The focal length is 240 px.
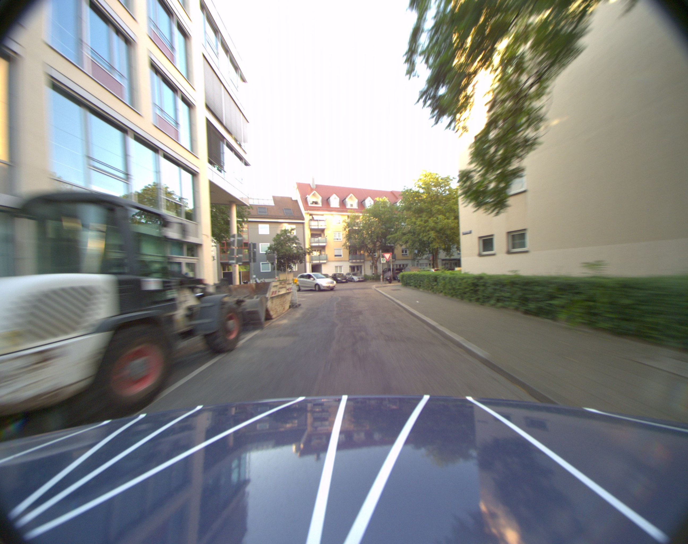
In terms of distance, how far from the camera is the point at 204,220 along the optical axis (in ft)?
39.3

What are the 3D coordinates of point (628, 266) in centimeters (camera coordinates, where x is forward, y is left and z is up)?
(809, -948, 29)

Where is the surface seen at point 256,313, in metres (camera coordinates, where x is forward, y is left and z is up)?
(6.46, 2.38, -1.05)

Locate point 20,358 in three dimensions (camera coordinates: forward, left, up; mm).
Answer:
(1987, 2670, -686)

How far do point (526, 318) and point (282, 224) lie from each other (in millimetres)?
36076

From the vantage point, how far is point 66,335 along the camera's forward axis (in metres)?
2.32

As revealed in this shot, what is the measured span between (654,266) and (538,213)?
404 cm

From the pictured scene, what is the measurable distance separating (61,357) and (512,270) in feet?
47.0

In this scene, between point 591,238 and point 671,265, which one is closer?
point 671,265

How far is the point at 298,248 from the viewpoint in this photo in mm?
34139

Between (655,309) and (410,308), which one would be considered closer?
(655,309)

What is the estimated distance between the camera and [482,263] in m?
13.2

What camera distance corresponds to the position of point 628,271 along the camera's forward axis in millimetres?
8095

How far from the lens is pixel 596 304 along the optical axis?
4.51 meters

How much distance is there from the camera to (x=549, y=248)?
33.5ft

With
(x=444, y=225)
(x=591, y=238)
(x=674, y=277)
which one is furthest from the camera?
(x=444, y=225)

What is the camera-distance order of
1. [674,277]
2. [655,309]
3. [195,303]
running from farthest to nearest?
[674,277], [195,303], [655,309]

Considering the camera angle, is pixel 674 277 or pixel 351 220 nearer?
pixel 674 277

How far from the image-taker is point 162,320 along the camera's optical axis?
3.61 metres

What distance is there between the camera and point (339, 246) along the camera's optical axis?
41.0 metres

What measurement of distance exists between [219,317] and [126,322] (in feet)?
5.98

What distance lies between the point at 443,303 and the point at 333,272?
103 ft

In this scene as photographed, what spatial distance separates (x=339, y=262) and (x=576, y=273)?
33940 millimetres
